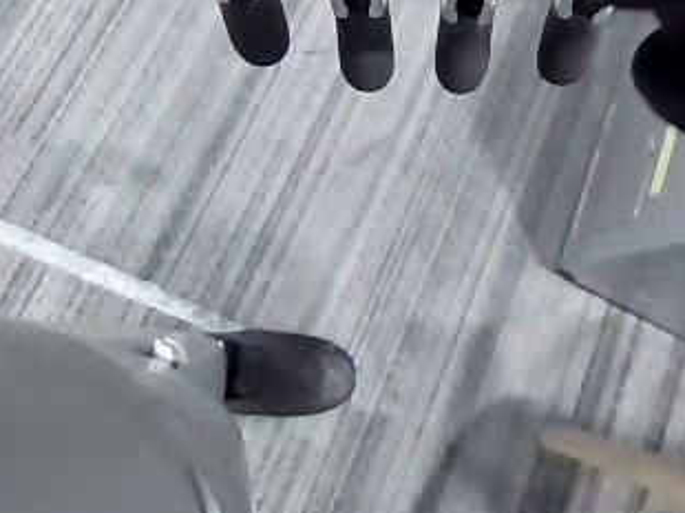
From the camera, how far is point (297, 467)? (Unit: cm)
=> 58.2 centimetres
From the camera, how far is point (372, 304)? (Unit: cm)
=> 60.3 centimetres
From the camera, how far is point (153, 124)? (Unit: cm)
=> 59.0 centimetres
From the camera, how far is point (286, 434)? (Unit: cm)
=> 58.4 centimetres
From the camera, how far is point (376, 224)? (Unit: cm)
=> 60.9 centimetres
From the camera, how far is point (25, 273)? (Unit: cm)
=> 57.1 centimetres
